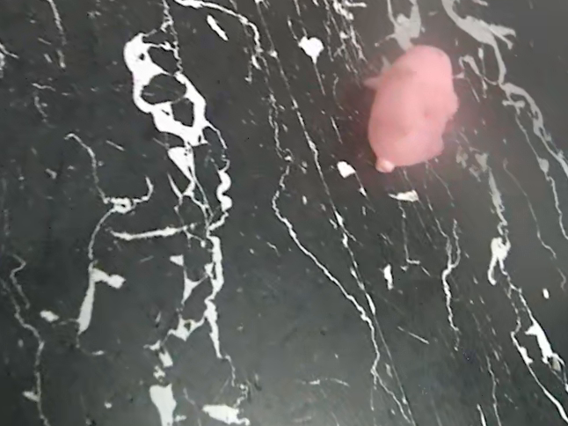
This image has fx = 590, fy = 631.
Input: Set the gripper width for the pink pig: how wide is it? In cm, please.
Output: 3.5
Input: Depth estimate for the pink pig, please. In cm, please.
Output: 23.3
